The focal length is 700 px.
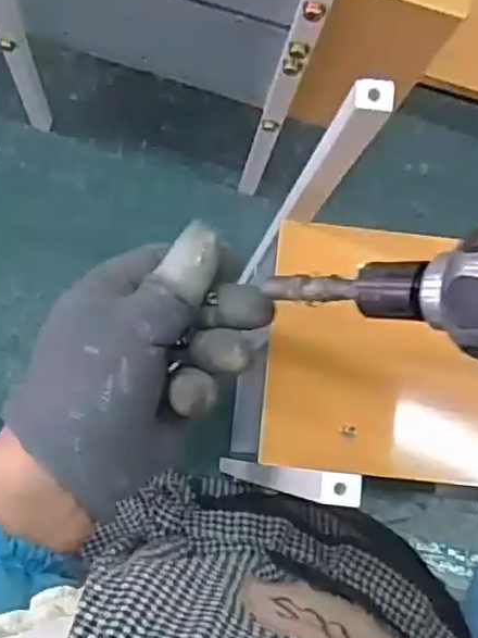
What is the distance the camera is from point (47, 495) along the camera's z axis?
264 millimetres

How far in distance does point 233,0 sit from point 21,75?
0.622ft

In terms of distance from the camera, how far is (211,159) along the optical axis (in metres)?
0.539

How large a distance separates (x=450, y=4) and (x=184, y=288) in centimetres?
15.8

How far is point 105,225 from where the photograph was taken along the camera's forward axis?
0.521 m

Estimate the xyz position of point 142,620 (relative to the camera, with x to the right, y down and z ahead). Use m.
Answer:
(-0.031, 0.097, 0.214)

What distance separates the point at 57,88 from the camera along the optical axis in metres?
0.533

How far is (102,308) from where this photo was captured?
28.4cm

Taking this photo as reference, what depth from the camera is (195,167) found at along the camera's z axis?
537 mm

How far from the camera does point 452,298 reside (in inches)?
7.75

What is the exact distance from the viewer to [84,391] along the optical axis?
0.857 ft

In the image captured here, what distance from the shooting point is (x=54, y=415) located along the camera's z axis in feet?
0.855

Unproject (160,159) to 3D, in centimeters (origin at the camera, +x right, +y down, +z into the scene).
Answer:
(-6.2, -11.7, 53.7)

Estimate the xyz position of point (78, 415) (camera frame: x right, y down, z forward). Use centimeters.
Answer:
(-6.2, 3.7, 25.9)
